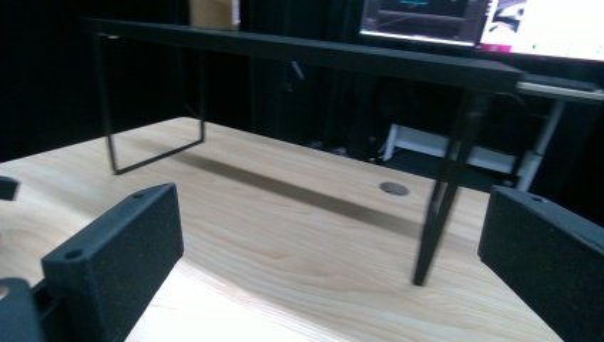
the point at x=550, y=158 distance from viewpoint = 1.70 m.
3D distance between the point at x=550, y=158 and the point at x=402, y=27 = 1.12 m.
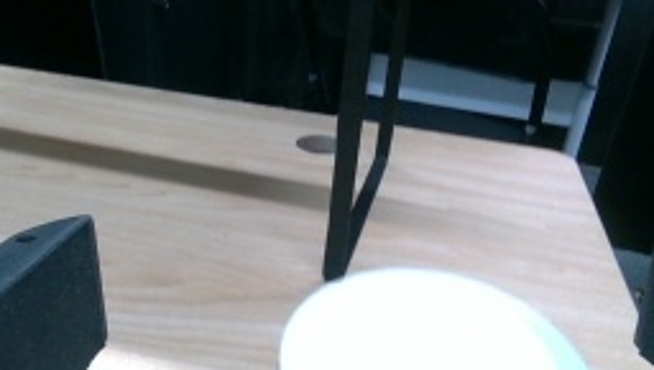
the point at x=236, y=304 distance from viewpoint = 0.33 m.
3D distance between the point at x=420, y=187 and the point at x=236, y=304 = 0.24 m.
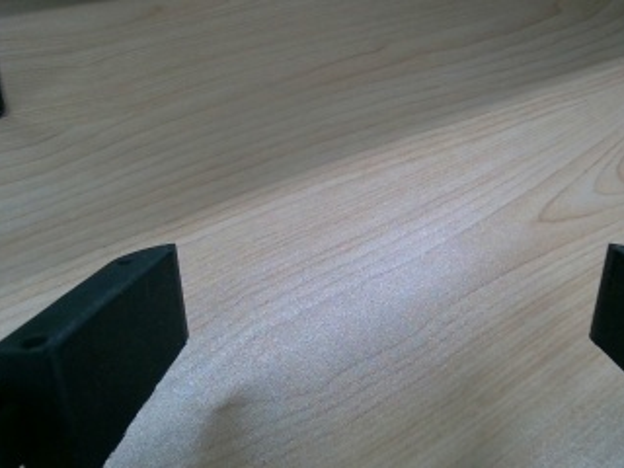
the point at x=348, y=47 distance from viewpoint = 0.27 m.
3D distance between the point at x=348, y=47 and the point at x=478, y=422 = 0.23 m.
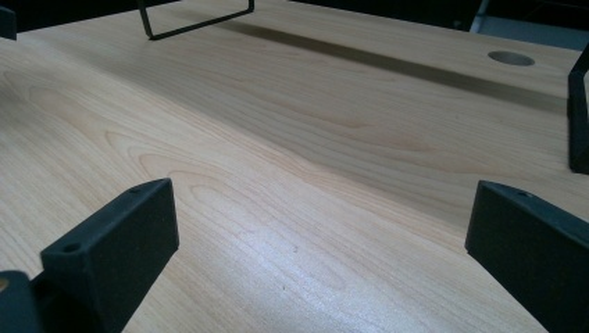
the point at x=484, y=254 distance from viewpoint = 0.09 m.
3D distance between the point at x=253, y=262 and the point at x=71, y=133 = 0.24 m.
